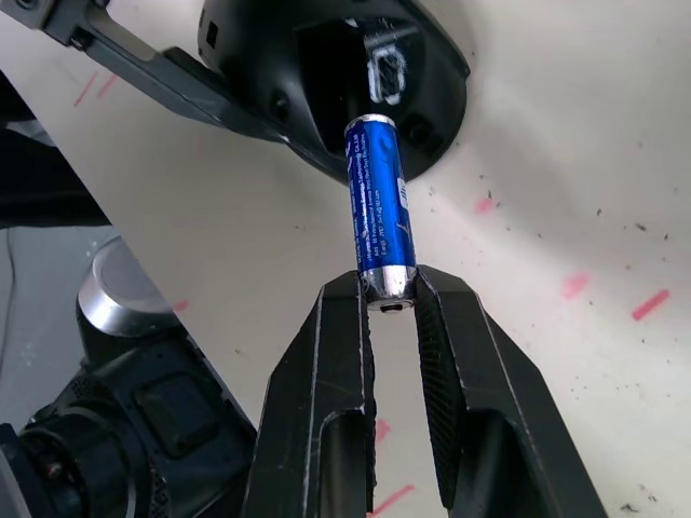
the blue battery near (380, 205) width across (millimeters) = 13
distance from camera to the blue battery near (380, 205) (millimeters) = 97
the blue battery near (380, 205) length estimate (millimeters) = 47
